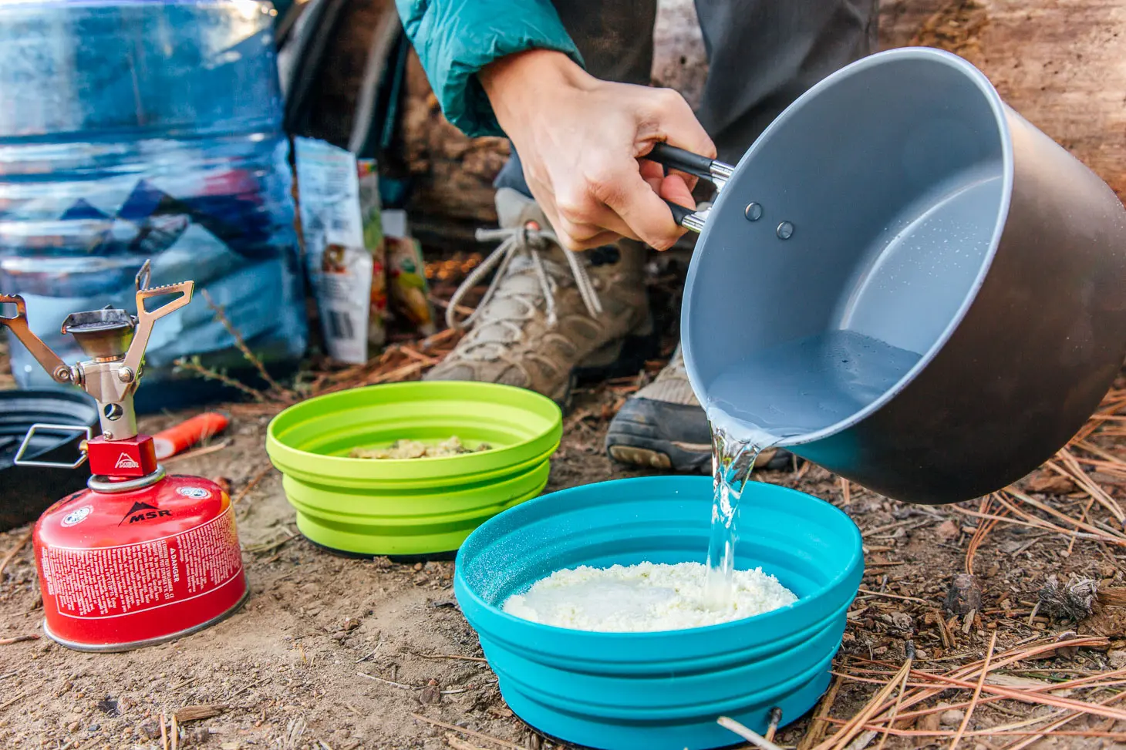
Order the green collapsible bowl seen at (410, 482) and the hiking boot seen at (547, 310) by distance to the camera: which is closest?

the green collapsible bowl

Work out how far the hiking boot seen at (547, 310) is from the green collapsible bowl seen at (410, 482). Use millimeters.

around 262 millimeters

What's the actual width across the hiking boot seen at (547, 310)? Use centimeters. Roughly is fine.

around 13 centimeters

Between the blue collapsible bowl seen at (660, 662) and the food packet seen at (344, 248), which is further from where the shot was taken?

the food packet

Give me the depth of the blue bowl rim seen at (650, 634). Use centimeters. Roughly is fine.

around 58 centimeters

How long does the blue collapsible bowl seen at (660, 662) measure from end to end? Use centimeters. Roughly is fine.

around 16 centimeters

